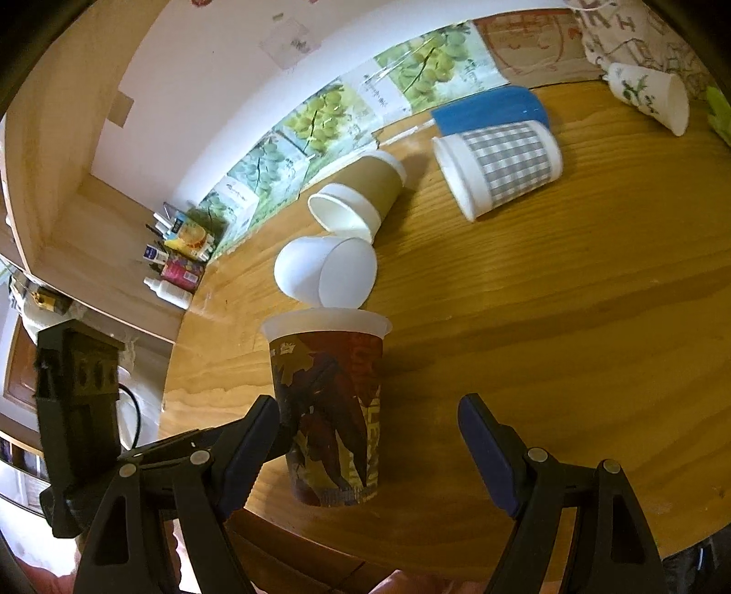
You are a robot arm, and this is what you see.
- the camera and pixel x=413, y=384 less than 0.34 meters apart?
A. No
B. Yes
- B
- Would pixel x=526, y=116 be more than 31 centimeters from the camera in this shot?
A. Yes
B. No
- B
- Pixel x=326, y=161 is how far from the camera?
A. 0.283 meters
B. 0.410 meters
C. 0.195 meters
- B
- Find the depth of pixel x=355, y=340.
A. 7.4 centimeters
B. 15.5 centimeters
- B
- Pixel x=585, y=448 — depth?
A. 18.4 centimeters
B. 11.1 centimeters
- B
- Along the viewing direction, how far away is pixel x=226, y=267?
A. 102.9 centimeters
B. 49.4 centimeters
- B
